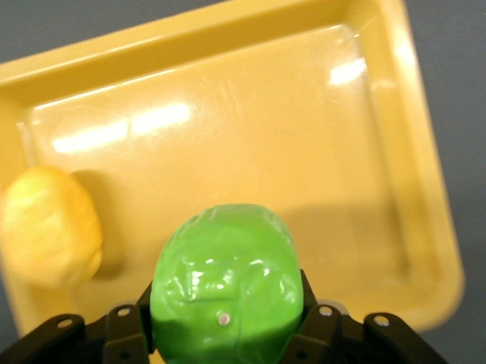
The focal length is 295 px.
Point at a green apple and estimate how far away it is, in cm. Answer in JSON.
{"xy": [226, 279], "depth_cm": 10.5}
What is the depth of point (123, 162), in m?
0.232
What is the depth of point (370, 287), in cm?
23.5
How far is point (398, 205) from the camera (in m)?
0.233
